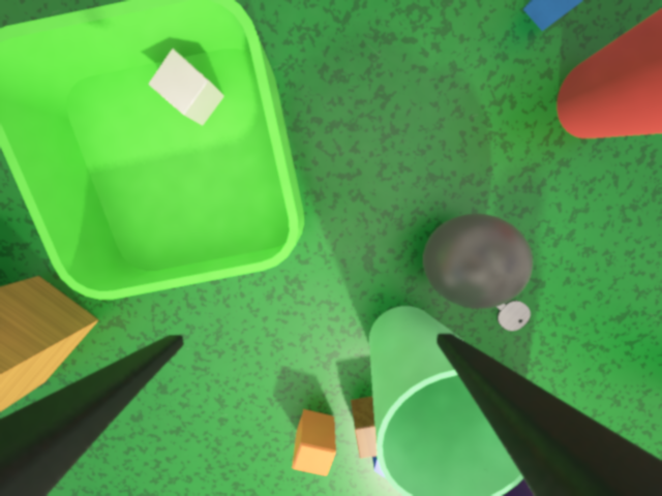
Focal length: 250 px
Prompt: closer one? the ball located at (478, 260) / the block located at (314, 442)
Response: the ball

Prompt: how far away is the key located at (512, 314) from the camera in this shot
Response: About 22.3 cm.

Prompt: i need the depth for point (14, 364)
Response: Depth: 15.9 cm.

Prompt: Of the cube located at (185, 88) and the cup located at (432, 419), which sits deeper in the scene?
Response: That would be the cup.

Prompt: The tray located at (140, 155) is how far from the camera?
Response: 18.8 cm or so.

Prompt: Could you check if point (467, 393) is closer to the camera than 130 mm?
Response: No.

